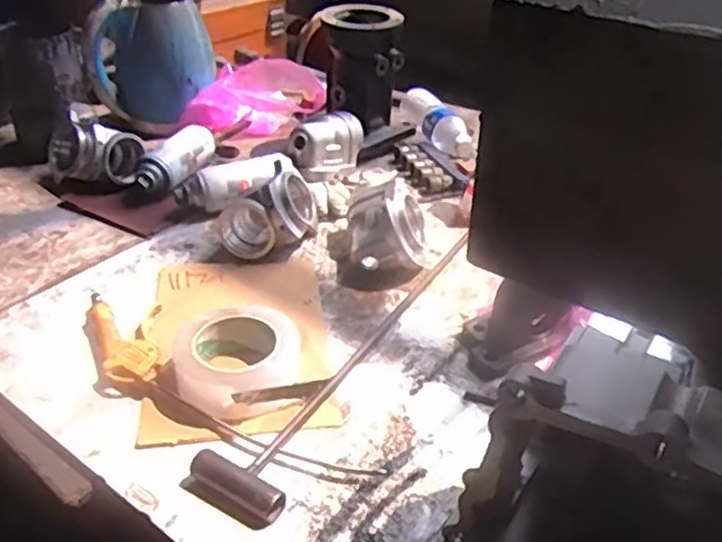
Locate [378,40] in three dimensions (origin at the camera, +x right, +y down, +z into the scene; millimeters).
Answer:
(26, -342, 1035)

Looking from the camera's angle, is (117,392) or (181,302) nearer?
(117,392)

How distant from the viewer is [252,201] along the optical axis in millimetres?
850

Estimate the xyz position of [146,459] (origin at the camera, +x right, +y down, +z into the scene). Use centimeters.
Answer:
(-18.9, 16.5, 62.1)

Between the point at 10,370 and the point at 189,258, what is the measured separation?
0.25 m

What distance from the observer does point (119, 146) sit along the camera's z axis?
3.372 ft

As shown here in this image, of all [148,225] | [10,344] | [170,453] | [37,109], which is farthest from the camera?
[37,109]

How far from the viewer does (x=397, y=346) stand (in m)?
0.75

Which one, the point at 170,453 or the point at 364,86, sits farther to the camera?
the point at 364,86

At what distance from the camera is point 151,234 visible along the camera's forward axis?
92.9 centimetres

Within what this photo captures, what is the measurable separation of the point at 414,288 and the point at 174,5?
0.64m

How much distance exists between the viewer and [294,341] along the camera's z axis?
0.70m

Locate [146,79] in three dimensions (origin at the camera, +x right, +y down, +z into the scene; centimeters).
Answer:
(-36.2, -32.4, 118.1)

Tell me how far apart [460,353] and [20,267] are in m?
0.54

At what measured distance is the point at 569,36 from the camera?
0.21m

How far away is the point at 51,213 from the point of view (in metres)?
0.96

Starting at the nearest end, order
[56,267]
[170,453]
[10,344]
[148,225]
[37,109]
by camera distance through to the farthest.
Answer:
[170,453] → [10,344] → [56,267] → [148,225] → [37,109]

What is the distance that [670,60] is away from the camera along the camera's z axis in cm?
20.3

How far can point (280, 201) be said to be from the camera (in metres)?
0.87

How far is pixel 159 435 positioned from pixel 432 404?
0.26 m

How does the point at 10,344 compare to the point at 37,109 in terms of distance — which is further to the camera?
the point at 37,109

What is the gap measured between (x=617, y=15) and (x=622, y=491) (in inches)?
14.11

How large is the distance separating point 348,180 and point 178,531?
59.6 centimetres
